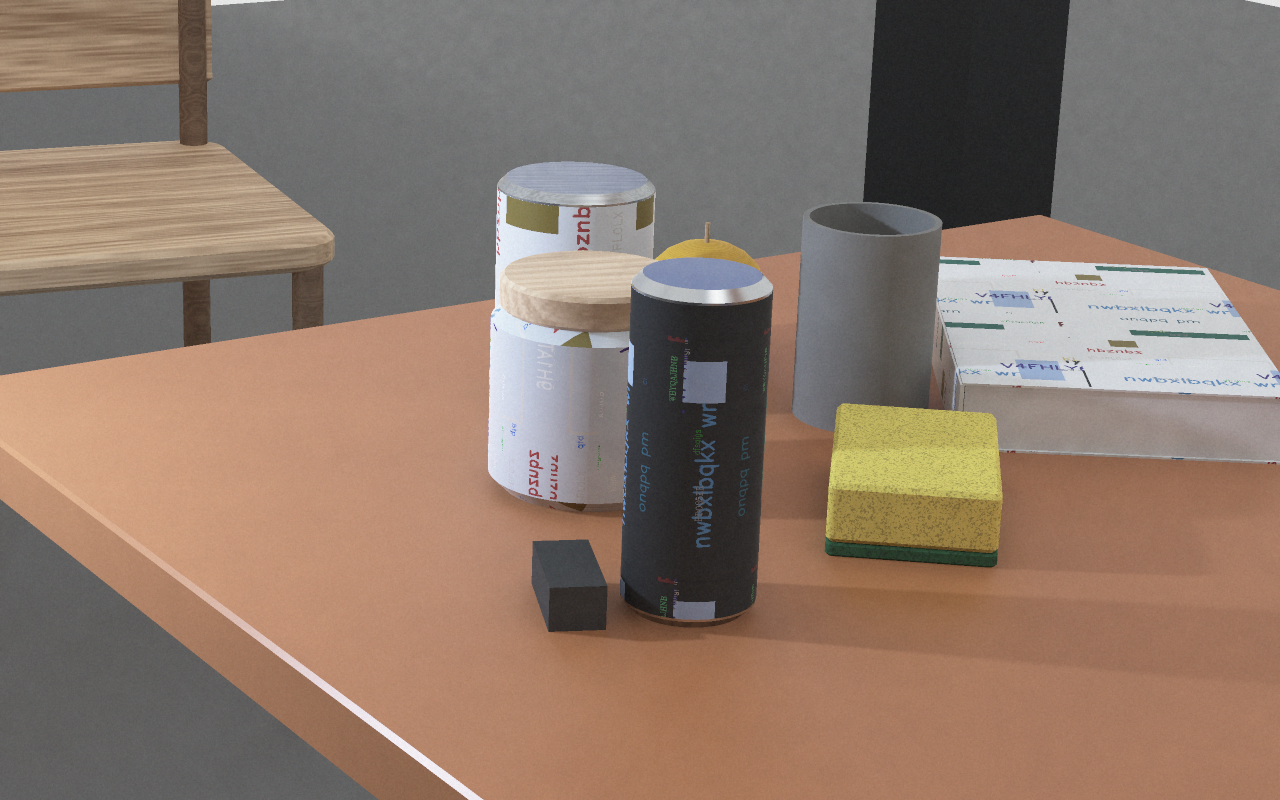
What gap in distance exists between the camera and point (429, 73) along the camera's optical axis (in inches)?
209.80

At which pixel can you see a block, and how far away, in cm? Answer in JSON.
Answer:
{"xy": [569, 585], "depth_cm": 96.4}

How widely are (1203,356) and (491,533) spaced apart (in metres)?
0.379

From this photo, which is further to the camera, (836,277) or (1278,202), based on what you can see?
(1278,202)

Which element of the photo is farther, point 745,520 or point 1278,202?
point 1278,202

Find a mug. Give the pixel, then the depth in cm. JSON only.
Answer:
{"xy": [865, 308], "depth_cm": 117.9}

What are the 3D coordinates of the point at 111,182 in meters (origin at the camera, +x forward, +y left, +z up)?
(2.422, 0.501, 0.206)

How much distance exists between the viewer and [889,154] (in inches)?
105.18

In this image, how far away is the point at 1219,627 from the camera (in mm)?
995

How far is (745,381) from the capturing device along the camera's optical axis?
3.106ft

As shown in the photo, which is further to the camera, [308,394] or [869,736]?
[308,394]

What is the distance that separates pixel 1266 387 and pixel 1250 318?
0.776 feet

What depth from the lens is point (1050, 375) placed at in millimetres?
1189

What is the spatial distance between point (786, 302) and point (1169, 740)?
21.64 inches

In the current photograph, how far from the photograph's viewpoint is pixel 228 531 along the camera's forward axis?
1052mm

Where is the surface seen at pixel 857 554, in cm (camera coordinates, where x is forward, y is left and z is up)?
(104.9, -8.9, -6.3)

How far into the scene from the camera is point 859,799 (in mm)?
845

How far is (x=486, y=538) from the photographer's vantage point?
3.463ft

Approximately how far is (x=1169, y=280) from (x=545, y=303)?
0.436 meters
